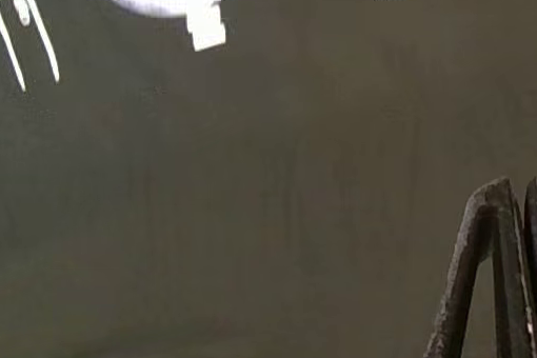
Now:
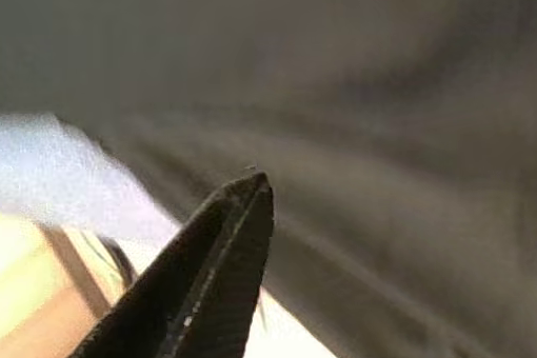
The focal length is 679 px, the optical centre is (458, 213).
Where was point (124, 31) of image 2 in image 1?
[427, 313]
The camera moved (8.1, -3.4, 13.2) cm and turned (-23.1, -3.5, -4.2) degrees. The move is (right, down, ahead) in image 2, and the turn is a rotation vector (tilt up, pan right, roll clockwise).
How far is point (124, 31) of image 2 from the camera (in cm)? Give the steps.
Same point in image 1: (427, 313)
Lens distortion: small
Corrected for the turn = (427, 313) rotated by (23.1, 3.5, 4.2) degrees = (472, 34)
Disparity in x = 472 - 124 = 348 px
Pixels from centre = 472 - 458 = 14 px
Depth = (focal length · move right - pixels from centre · move ahead) / disparity = (679 · 8.1 - 14 · 13.2) / 348 = (5499.9 - 184.8) / 348 = 5315.1 / 348 = 15.3 cm
